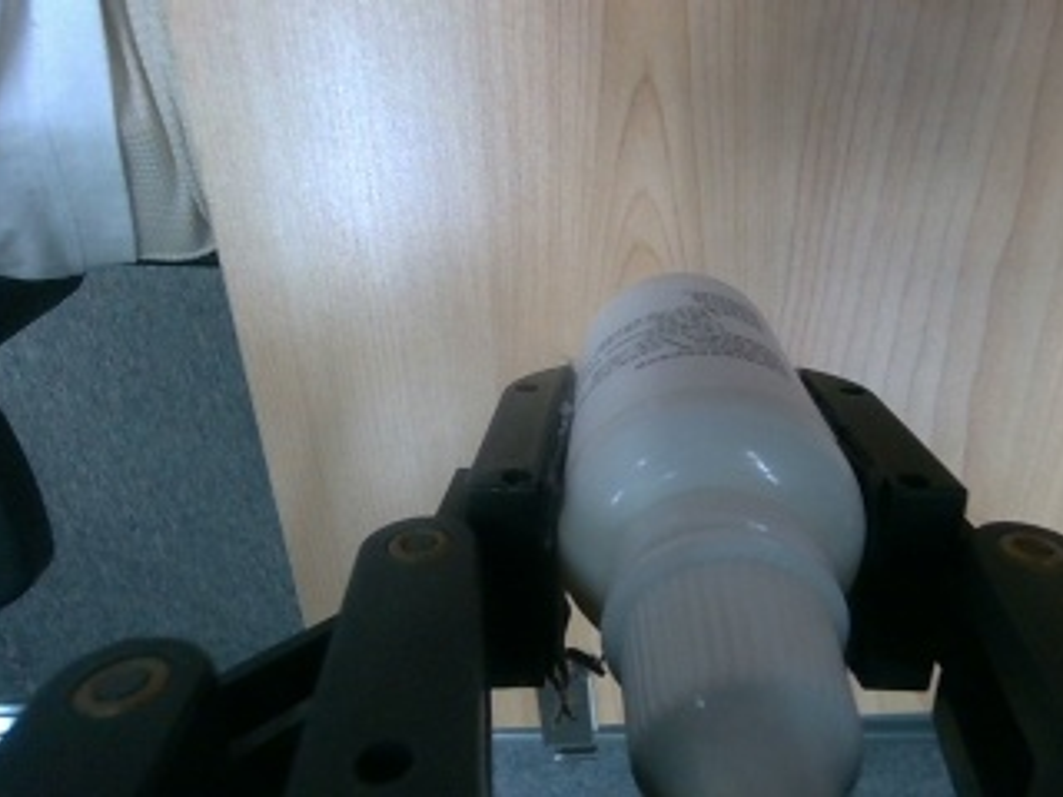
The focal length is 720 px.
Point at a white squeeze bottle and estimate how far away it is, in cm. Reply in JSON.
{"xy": [712, 532], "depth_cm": 6.6}
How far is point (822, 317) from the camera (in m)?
0.229
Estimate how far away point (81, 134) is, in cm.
23.2
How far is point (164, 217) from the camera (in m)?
0.271
